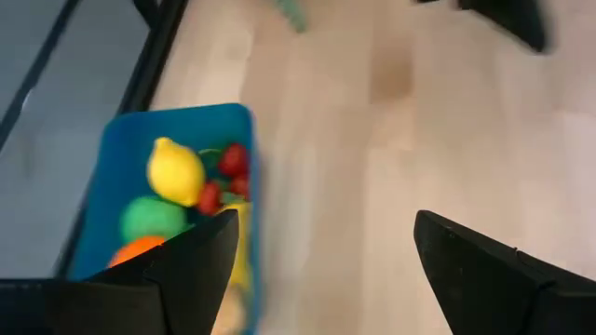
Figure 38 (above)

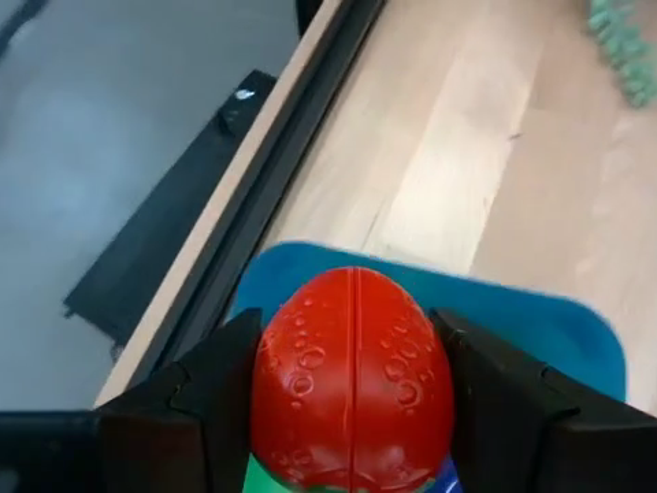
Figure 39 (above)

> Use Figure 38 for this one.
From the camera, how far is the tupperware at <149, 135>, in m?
0.268
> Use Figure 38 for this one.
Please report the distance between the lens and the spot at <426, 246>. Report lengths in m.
0.096
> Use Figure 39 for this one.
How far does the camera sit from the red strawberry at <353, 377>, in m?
0.075
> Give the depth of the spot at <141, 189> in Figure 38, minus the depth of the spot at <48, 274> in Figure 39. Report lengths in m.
-0.821
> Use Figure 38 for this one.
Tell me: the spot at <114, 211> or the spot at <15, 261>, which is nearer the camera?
spot at <114, 211>
